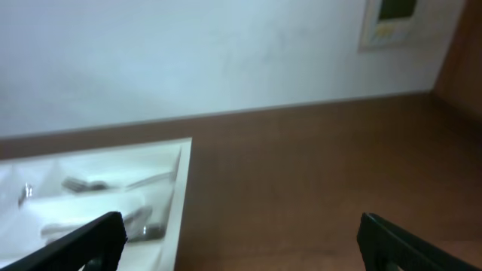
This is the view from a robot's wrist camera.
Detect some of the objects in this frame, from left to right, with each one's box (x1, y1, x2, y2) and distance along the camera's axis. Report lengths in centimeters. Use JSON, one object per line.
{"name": "metal utensil", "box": [18, 183, 33, 207], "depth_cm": 44.4}
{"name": "metal utensil", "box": [62, 172, 172, 193], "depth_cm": 45.3}
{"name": "metal utensil", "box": [127, 224, 166, 243], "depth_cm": 35.9}
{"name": "white wall thermostat", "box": [361, 0, 424, 48], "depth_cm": 55.8}

